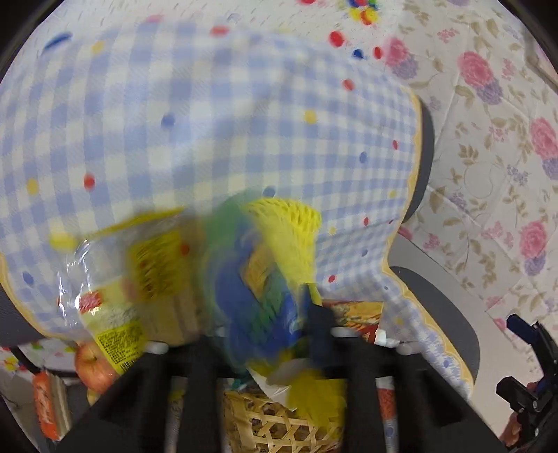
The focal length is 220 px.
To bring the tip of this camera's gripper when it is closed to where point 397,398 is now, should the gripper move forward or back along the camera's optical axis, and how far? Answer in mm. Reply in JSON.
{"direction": "back", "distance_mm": 80}

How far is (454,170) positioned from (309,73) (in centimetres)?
50.6

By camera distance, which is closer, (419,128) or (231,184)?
(231,184)

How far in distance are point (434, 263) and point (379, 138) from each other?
20.19 inches

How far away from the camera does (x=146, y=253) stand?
13.5 cm

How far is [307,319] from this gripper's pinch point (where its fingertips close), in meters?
0.04

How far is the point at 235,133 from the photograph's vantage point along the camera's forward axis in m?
0.14

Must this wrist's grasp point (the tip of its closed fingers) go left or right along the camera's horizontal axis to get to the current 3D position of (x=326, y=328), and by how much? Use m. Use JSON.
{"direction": "right", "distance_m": 0.019}

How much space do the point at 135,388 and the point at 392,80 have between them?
0.40 metres

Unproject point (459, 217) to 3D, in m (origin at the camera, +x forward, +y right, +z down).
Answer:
(0.443, 0.492, -0.056)

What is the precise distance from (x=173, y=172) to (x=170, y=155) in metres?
0.01

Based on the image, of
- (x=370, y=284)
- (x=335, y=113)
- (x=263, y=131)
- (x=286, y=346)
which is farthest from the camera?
(x=370, y=284)

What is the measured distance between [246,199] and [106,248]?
11.7 centimetres

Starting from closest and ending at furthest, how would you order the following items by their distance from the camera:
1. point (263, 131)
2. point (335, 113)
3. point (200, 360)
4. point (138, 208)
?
point (200, 360) < point (138, 208) < point (263, 131) < point (335, 113)

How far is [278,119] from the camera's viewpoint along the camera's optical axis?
0.506 feet

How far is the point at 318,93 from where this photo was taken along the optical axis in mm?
168

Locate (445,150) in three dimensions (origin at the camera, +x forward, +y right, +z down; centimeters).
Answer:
(41.2, 43.5, -23.0)

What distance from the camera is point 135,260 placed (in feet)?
0.43

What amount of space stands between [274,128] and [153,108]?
0.09m

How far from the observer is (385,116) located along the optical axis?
22.9 cm

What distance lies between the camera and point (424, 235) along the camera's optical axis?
54.7 cm

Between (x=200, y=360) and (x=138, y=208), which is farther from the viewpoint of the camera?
(x=138, y=208)

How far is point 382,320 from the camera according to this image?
0.32m

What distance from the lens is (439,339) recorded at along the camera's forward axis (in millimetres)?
285

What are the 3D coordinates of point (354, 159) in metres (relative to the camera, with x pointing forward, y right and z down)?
(0.227, 0.085, -0.090)

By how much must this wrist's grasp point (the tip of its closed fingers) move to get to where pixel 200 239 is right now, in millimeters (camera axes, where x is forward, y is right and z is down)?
(29, -62, -33)

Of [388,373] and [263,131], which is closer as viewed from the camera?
[388,373]
